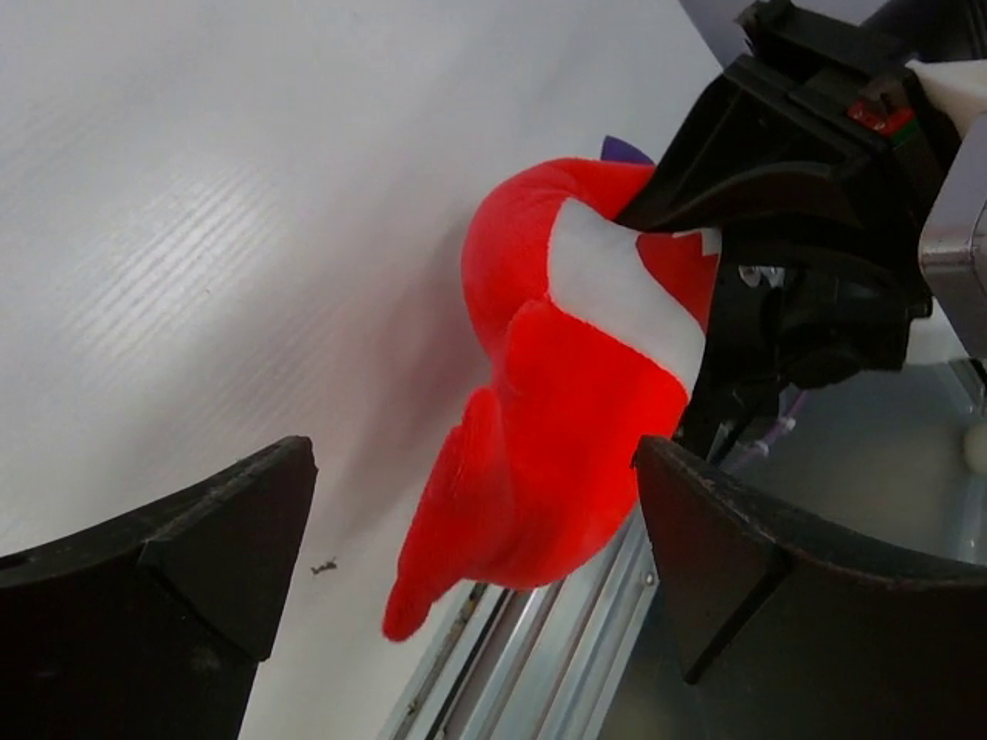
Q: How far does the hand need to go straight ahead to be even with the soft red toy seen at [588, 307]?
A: 6.5 cm
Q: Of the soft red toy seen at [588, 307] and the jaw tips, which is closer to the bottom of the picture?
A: the jaw tips
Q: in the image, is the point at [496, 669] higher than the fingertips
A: no
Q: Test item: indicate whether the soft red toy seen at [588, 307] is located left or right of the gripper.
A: right
